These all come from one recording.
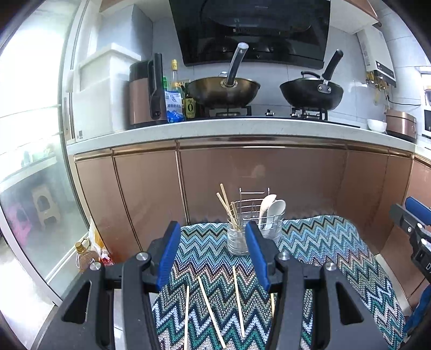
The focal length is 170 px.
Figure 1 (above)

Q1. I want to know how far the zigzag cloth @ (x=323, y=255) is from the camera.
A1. Approximately 35.3 cm.

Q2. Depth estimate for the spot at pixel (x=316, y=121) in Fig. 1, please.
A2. About 40.5 cm from the camera.

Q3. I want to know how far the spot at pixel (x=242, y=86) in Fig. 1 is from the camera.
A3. Roughly 55.7 cm from the viewpoint.

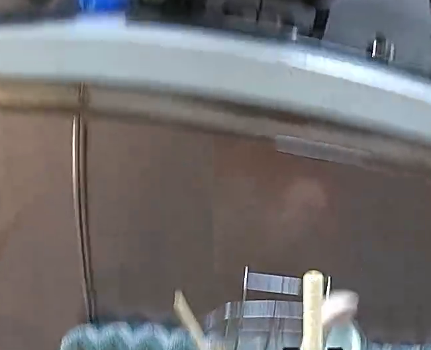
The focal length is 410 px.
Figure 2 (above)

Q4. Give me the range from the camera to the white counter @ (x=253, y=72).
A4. I'd estimate 34.8 cm.

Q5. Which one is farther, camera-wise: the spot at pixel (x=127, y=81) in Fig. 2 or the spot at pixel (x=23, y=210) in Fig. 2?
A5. The spot at pixel (x=23, y=210) in Fig. 2 lies farther out.

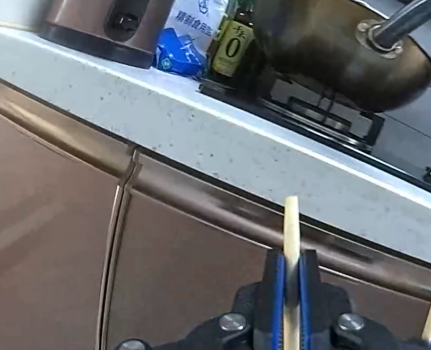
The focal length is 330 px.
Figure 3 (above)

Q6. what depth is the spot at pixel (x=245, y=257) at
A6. The spot at pixel (x=245, y=257) sits about 25.4 cm away.

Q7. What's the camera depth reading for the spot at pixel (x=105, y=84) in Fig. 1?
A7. It's about 42.4 cm away.

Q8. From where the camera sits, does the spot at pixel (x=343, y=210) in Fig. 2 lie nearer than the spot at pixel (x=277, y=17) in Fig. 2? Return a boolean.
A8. True

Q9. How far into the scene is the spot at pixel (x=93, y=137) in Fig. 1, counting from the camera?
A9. 50.3 cm from the camera.

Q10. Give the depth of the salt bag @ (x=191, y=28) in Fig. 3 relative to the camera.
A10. The salt bag @ (x=191, y=28) in Fig. 3 sits about 46.2 cm away.

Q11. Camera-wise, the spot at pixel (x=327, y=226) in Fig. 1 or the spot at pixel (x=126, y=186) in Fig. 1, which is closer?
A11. Pretty sure it's the spot at pixel (x=327, y=226) in Fig. 1.

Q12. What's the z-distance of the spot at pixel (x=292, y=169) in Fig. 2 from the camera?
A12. It's roughly 38.8 cm from the lens.

